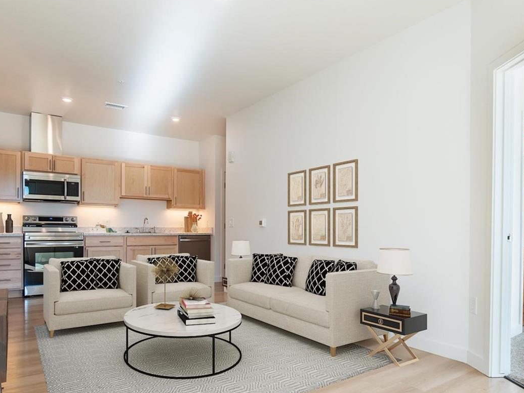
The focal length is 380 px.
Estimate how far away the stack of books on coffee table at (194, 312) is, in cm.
313.1
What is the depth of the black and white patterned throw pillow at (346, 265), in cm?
388.3
